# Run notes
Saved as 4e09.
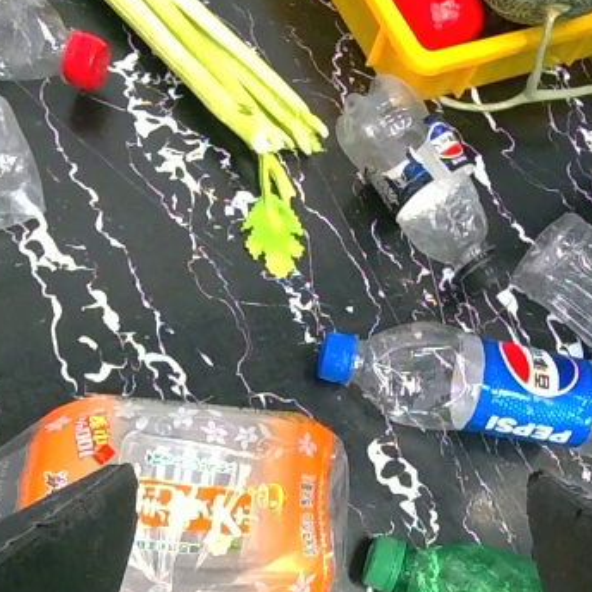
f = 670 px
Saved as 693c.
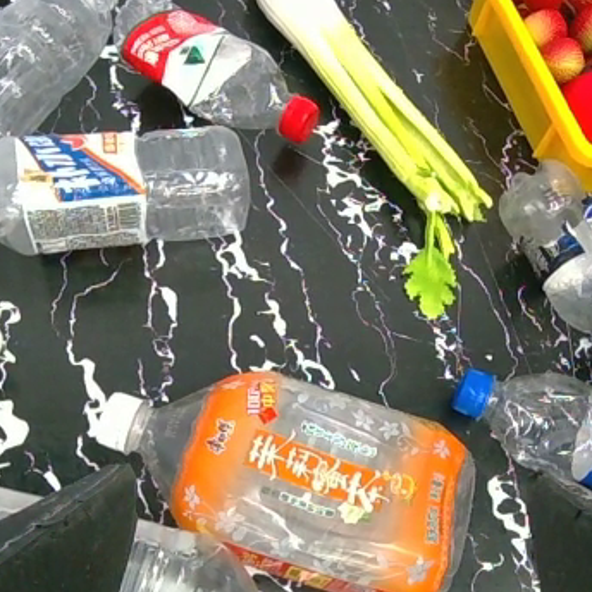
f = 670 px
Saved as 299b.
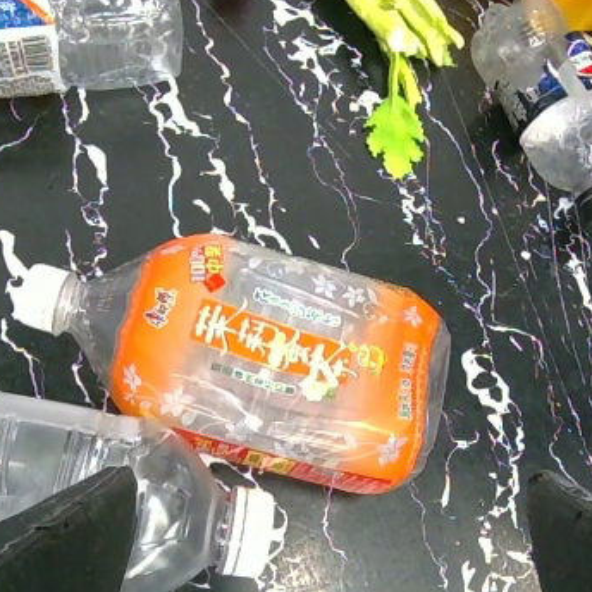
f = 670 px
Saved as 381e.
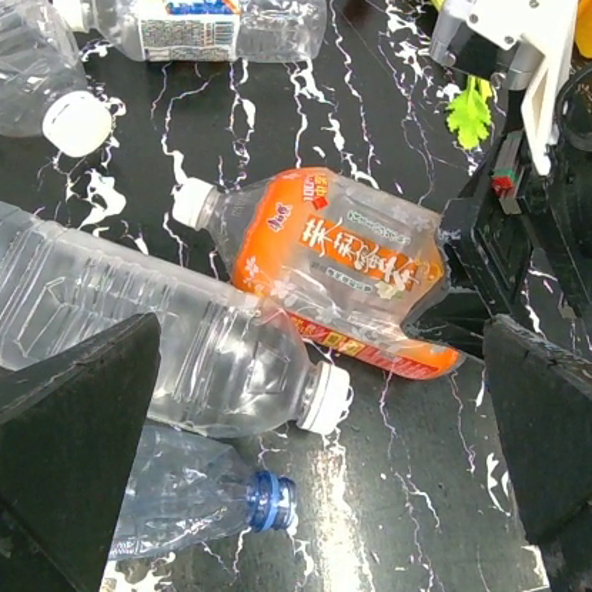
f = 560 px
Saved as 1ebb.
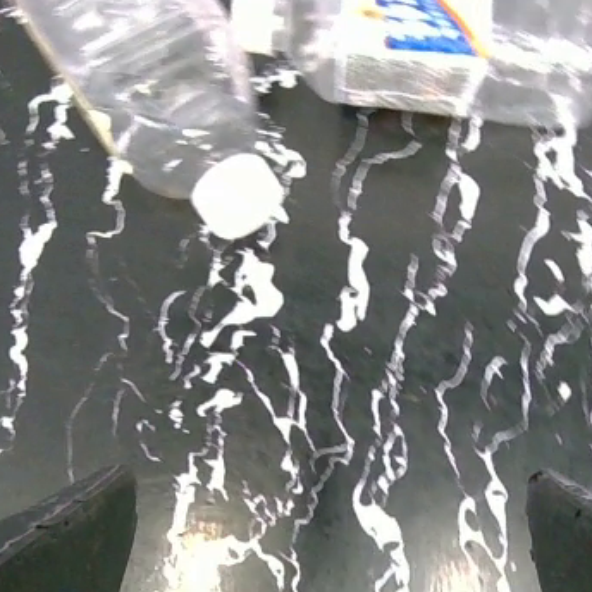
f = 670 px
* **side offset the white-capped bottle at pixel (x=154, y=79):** 8.3 cm to the left.
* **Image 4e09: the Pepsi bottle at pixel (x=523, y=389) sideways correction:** 11.3 cm to the right.
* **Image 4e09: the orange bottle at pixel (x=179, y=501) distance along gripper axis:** 7.9 cm.
